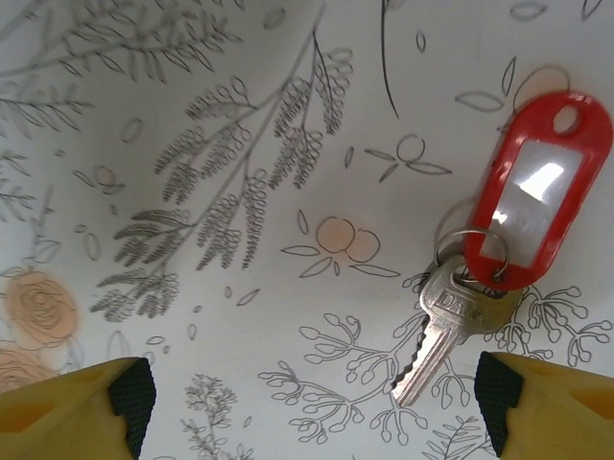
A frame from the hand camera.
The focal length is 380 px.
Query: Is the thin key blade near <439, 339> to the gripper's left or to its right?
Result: Right
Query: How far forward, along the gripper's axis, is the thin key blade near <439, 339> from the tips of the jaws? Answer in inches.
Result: Around 0.5 inches
